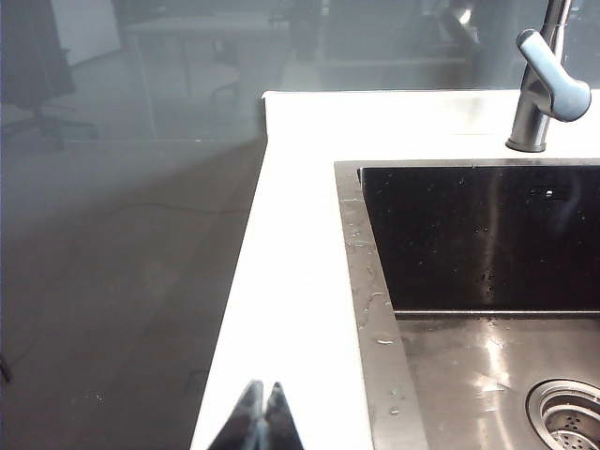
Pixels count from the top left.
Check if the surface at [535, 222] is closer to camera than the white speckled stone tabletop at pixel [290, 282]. nope
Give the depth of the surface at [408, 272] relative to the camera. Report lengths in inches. 21.4 in
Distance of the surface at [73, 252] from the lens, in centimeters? 71.5 cm
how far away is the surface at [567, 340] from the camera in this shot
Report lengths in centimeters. 52.8 cm
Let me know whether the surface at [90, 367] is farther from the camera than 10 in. yep
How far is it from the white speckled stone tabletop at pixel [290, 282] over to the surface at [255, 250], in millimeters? 51 mm
